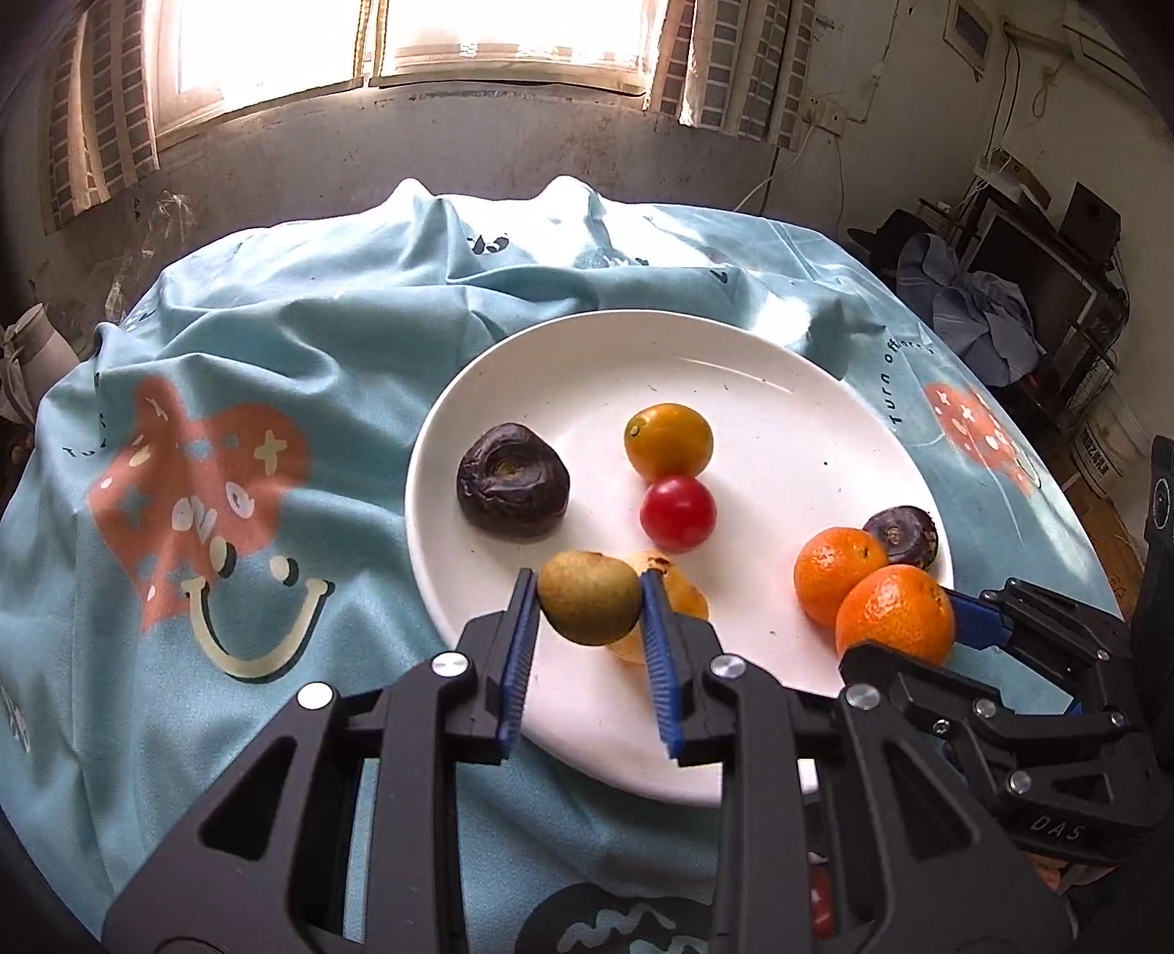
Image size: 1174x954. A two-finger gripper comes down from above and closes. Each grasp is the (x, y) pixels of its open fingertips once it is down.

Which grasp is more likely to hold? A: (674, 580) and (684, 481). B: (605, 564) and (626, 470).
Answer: A

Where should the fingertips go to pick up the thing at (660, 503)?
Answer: [[601, 514], [737, 523]]

